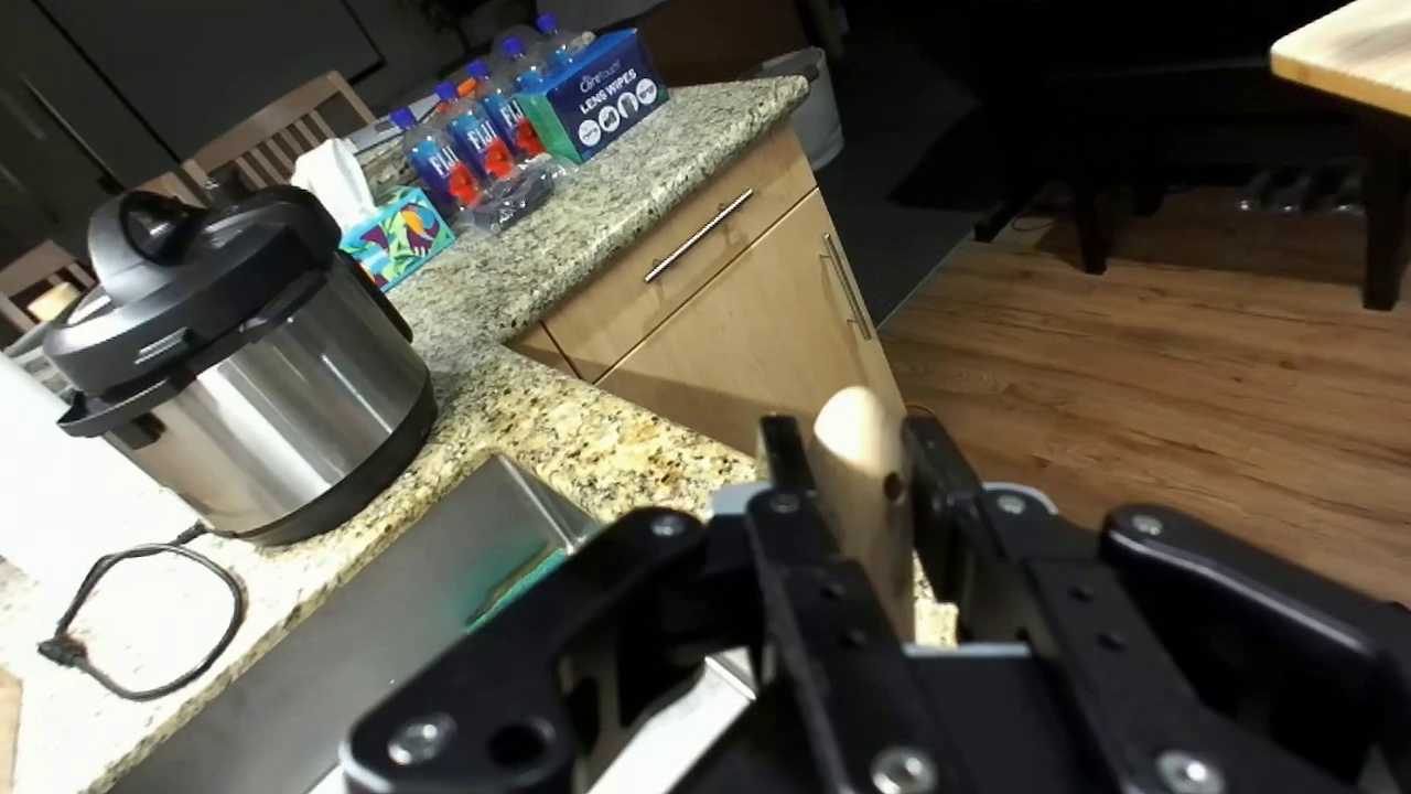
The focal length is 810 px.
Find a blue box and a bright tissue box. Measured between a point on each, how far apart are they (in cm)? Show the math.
Blue box: at (590, 103), depth ≈ 117.6 cm
Bright tissue box: at (394, 244), depth ≈ 113.9 cm
Offset in the image plane ≈ 34.4 cm
Depth offset = 117.6 - 113.9 = 3.7 cm
Distance = √(offset in the image plane² + depth offset²) = √(34.4² + 3.7²) = 34.6 cm
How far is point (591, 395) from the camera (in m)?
0.694
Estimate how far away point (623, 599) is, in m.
0.108
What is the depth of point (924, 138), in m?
2.574
